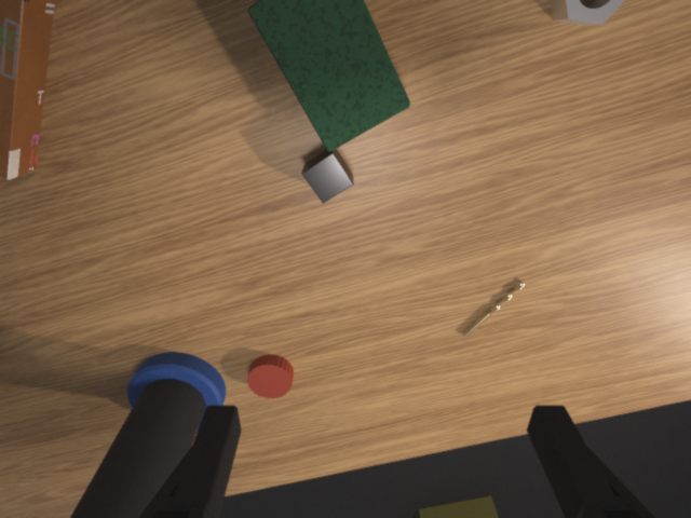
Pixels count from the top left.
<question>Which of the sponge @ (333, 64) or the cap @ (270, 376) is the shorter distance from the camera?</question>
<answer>sponge</answer>
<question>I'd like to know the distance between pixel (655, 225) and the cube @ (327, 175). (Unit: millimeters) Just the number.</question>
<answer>272</answer>
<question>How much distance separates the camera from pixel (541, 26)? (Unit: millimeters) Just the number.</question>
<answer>275</answer>
